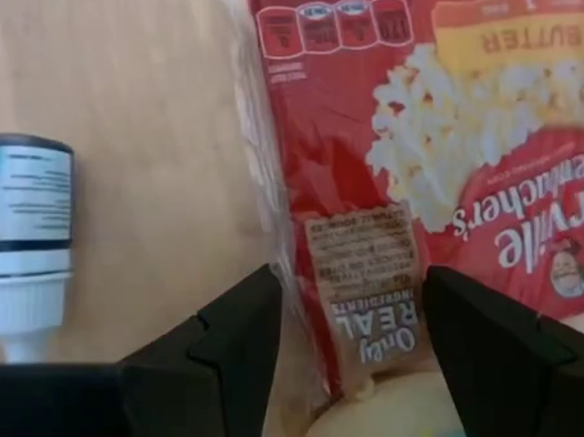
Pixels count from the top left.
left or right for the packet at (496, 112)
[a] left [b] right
[b]
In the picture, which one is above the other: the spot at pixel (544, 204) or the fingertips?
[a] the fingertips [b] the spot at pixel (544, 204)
[b]
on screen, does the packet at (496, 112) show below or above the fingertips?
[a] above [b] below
[a]
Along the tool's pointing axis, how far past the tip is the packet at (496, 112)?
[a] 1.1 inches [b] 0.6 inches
[a]
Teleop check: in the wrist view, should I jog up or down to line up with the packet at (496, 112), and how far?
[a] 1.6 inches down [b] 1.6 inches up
[b]
